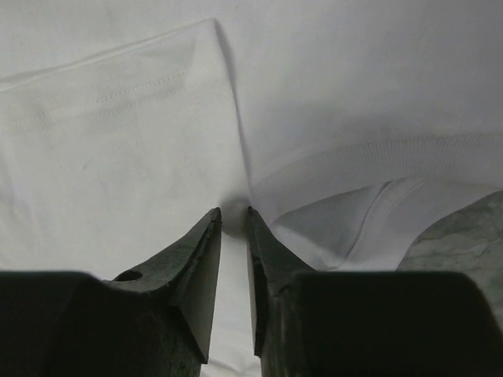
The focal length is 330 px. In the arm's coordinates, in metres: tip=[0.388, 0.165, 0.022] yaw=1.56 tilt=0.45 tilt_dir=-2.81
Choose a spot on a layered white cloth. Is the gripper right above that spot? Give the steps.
Layered white cloth: pixel (334, 103)
Going straight down, the gripper lands at: (236, 208)
Offset right in the picture ≈ 0.039 m
Offset up in the picture ≈ 0.051 m
Picture right, in the arm's axes = (cos(yaw), sin(yaw)) = (cos(1.56), sin(1.56)) = (0.011, 1.000)
Picture up, in the arm's axes = (-sin(yaw), cos(yaw)) = (-1.000, 0.011)
Move = offset right × picture right + offset up × picture up = 0.039 × (0.011, 1.000) + 0.051 × (-1.000, 0.011) = (-0.051, 0.040) m
New position = tip + move = (0.388, 0.165) + (-0.051, 0.040) = (0.337, 0.205) m
Length of the move = √((-0.051)² + 0.040²) = 0.065 m
Lined up (within 0.02 m)? 0.065 ≥ 0.02, so no
